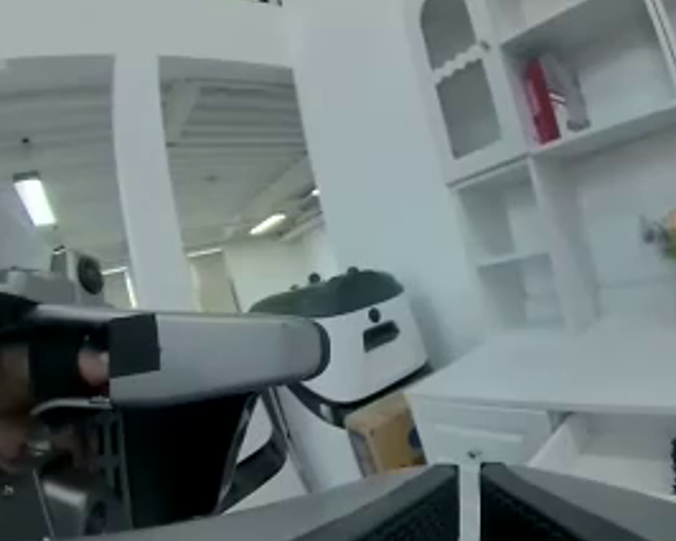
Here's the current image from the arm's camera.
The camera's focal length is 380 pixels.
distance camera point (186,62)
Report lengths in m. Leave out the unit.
1.94

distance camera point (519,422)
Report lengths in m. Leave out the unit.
0.65

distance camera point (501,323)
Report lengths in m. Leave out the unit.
1.12

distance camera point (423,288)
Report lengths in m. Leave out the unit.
1.64

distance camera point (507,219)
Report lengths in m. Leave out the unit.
1.21

